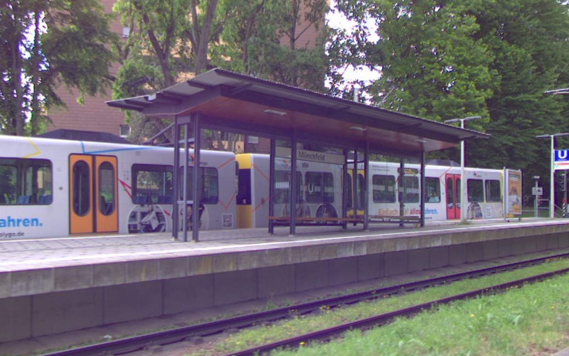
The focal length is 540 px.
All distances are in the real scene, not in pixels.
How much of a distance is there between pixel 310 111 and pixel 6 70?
1191 cm

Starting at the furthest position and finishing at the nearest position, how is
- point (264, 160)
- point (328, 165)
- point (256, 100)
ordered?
point (328, 165), point (264, 160), point (256, 100)

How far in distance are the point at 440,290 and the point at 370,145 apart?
5871 millimetres

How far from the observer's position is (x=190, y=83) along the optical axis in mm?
11230

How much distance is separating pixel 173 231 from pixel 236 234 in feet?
6.21

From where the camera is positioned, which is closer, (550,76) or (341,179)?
(341,179)

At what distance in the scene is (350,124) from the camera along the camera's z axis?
14992mm

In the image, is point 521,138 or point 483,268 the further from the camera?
point 521,138

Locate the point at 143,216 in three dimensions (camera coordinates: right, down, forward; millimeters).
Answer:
(-4039, 1070, 15164)

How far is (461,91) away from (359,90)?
7.30m

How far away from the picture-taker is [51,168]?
1320 centimetres

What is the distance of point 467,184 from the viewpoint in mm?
27452

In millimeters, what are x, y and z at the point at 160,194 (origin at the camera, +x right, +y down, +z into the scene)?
(-3926, 488, 16774)

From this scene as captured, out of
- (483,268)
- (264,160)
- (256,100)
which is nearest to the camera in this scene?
(256,100)

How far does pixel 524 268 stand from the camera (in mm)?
16715

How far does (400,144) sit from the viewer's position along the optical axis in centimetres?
1849

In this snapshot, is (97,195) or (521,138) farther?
(521,138)

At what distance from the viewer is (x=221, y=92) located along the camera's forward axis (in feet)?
37.4

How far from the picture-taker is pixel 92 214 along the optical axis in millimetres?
13995

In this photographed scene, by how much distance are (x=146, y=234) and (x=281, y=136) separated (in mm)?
4455

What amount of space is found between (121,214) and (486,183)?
20.1m

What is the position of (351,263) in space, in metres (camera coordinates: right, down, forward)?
(1.60, 2.03, 13.64)

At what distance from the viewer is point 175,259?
28.6 ft
